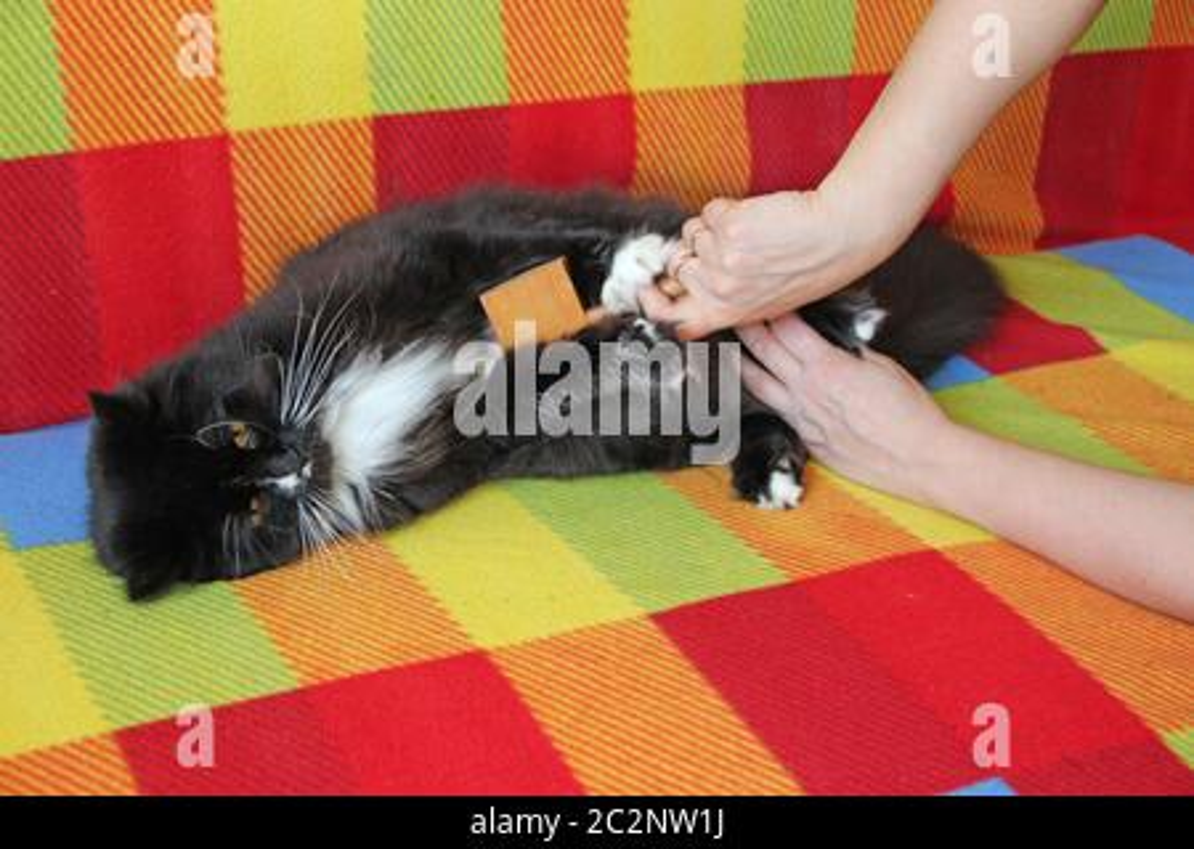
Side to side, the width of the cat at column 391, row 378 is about 15.7 centimeters.
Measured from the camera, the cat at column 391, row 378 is 115.4 centimeters away.
